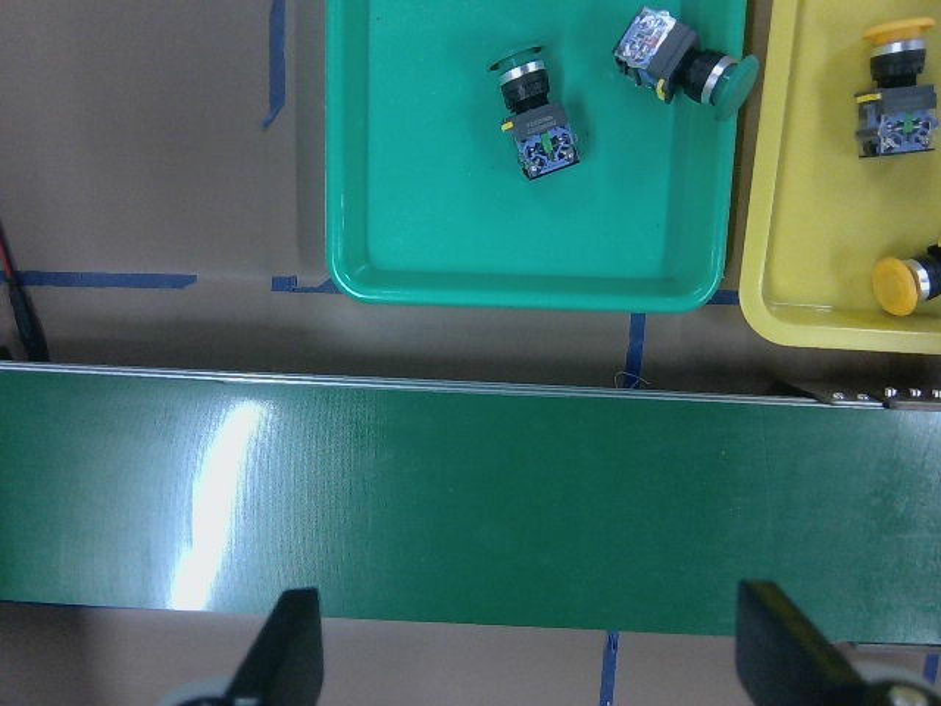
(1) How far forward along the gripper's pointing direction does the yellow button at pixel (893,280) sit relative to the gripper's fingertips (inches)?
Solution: 11.2
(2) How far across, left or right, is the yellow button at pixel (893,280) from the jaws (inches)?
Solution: right 10.0
